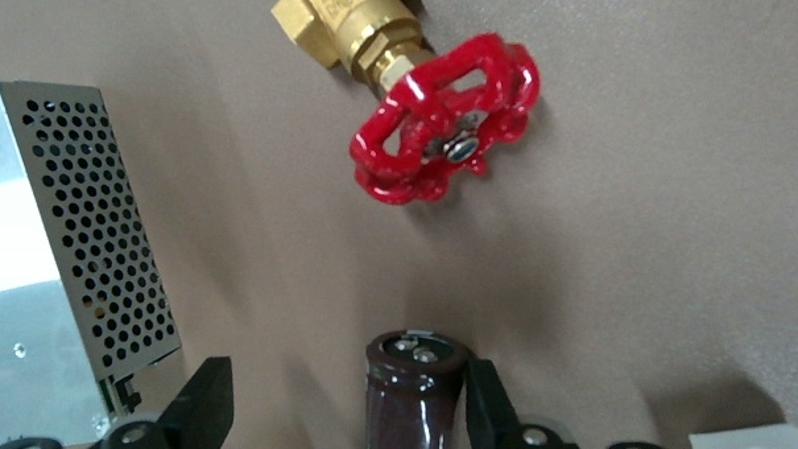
Operator: Suppose the perforated metal box @ 73,263 gets bumped leftward in the photo. Does that move it toward the centre?
A. no
B. yes
Robot: A
Operator: Bucketing x into two bins where bin 0 is the left half, which does the part of the perforated metal box @ 73,263 fall in, column 0 or column 1?
A. column 0
B. column 1
Robot: A
